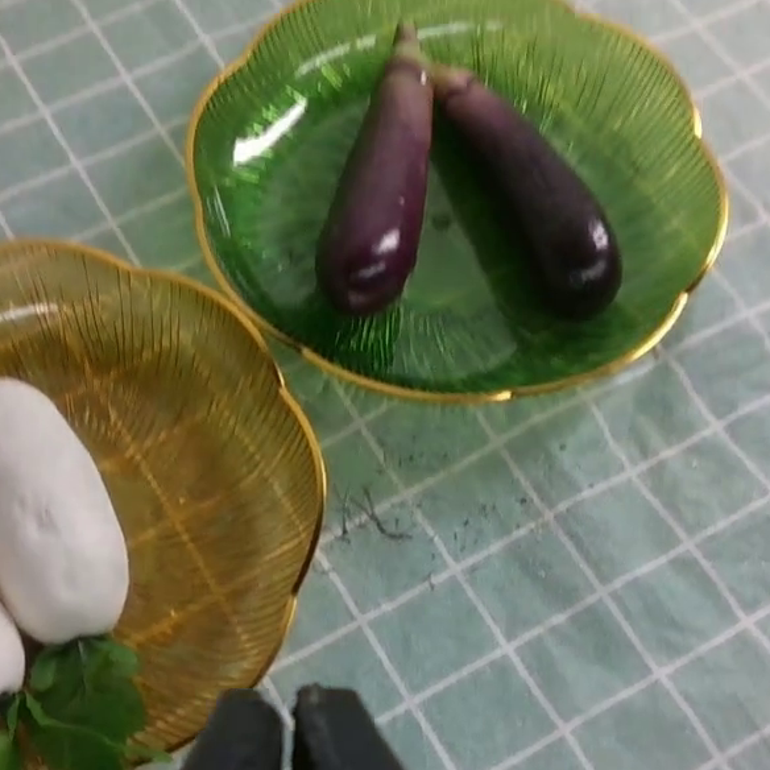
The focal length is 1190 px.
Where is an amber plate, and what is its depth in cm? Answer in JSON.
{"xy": [120, 336], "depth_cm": 54.8}
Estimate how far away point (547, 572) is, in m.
0.511
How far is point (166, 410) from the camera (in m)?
0.544
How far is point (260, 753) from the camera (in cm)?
10.0
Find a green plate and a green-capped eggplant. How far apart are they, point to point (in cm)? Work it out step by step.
Green plate: pixel (466, 343), depth ≈ 55.9 cm
Green-capped eggplant: pixel (372, 231), depth ≈ 53.0 cm
Gap across the image ≈ 6.6 cm
Depth gap = 55.9 − 53.0 = 2.9 cm
Straight-line distance = √(gap across the image² + depth gap²) = √(6.6² + 2.9²) = 7.2 cm
